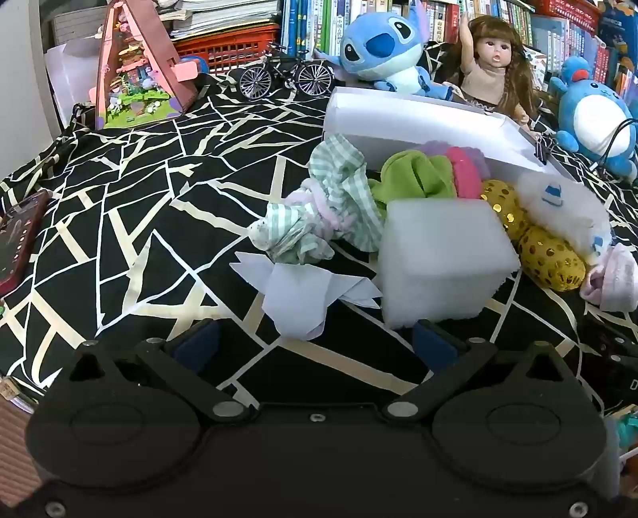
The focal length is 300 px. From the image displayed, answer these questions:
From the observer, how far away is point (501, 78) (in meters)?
0.409

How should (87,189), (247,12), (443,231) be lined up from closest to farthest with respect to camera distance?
(443,231), (87,189), (247,12)

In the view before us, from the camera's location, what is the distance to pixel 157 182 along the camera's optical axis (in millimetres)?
263

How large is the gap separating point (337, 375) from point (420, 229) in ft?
0.265

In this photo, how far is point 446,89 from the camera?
1.390 ft

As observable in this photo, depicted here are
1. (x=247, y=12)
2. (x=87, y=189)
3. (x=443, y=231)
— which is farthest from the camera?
(x=247, y=12)

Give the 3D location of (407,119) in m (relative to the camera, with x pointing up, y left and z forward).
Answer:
(0.197, -0.134, 0.398)

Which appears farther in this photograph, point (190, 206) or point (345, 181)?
point (190, 206)

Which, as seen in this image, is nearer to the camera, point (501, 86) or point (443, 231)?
point (443, 231)

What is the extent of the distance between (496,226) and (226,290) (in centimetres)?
15.6

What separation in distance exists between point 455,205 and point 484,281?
42 millimetres

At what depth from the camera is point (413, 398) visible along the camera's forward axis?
6.1 cm

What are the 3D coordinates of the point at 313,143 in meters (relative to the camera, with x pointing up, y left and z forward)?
(0.123, 0.004, 0.323)

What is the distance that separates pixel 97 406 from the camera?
1.87 inches

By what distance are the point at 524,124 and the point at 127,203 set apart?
631mm

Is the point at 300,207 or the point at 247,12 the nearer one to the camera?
the point at 300,207

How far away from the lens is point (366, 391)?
131 mm

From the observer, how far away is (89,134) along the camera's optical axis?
35.4 cm

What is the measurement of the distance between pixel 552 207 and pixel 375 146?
0.541 feet

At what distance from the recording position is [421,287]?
0.124 m

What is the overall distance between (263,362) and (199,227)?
118 mm

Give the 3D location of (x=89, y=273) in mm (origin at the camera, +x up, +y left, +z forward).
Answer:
(-16, 170, 175)

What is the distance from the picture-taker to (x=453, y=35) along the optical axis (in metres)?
0.445
